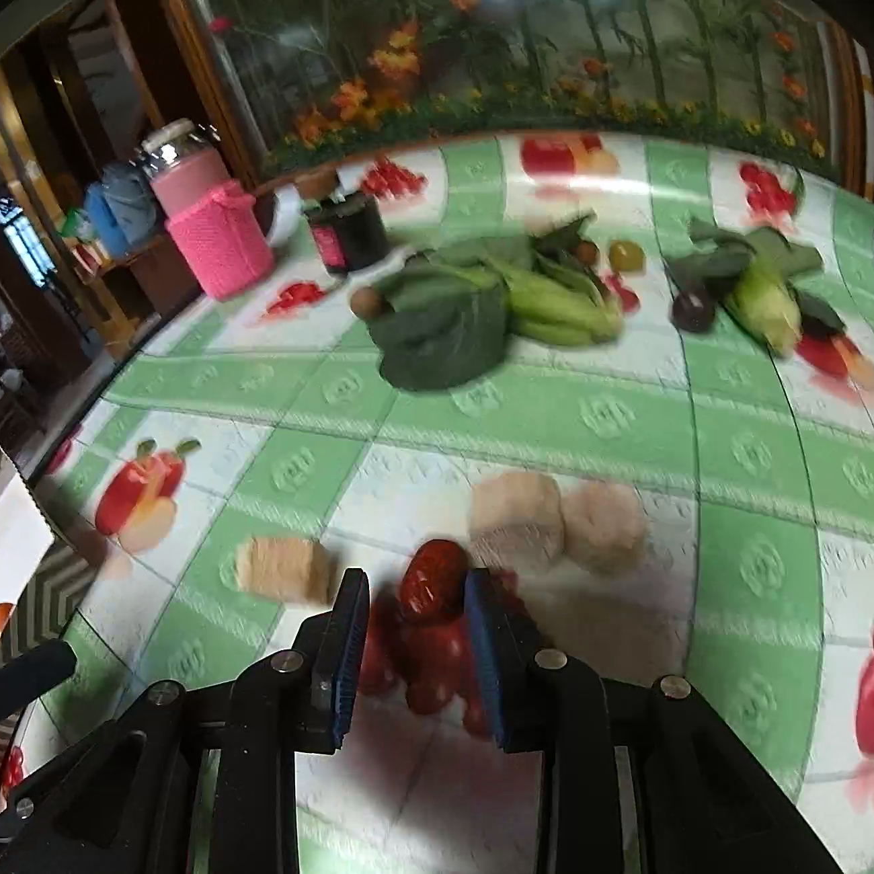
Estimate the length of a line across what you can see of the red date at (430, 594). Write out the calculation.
Actual size ≈ 2.8 cm
Edges: (425, 626), (441, 538)
Size in pixels = √((441 - 425)² + (626 - 538)²) = 89 px
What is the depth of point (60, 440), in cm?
27.9
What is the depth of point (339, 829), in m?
0.09
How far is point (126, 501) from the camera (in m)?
0.21
